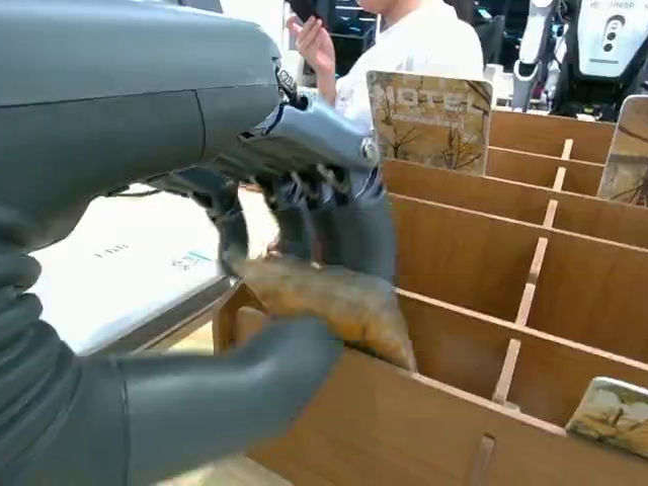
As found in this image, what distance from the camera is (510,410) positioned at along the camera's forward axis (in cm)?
12.4

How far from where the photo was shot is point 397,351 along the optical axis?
0.454ft

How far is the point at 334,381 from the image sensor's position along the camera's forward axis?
0.498 ft

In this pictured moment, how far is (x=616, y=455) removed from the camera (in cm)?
11.1

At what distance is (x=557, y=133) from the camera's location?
225mm

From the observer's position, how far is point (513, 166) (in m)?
0.214
